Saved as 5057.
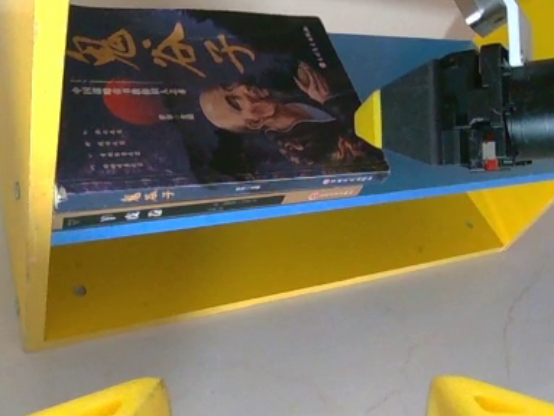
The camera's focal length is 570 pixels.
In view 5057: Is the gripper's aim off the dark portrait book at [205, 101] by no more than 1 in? no
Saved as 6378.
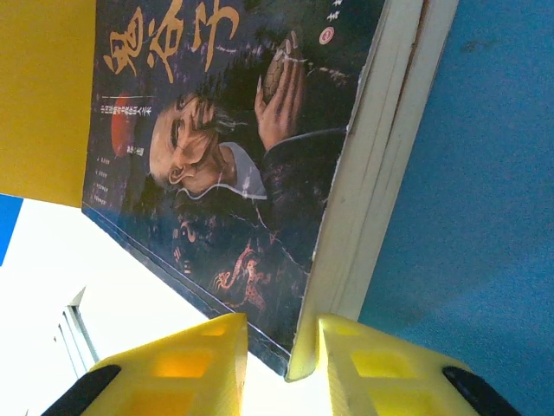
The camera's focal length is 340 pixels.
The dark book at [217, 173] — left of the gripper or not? yes
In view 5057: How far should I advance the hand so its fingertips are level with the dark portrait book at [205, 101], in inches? 11.0 in
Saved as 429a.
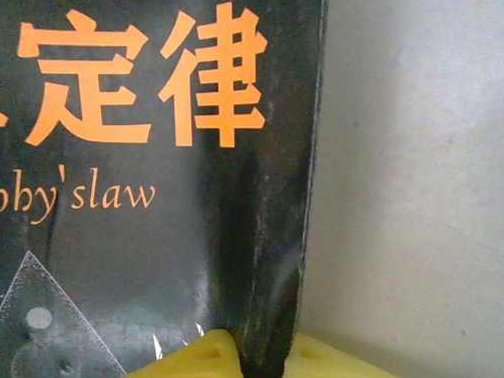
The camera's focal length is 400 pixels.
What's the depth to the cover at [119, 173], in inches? 3.6 in
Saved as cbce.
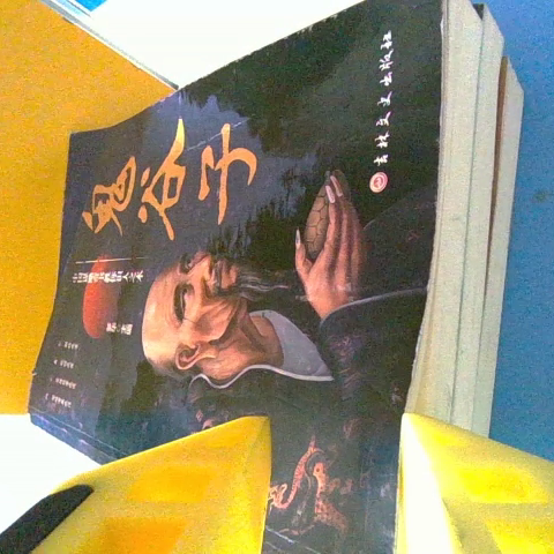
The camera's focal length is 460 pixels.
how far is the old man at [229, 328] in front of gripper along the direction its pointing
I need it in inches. 1.6 in
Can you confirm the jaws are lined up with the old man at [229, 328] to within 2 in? yes
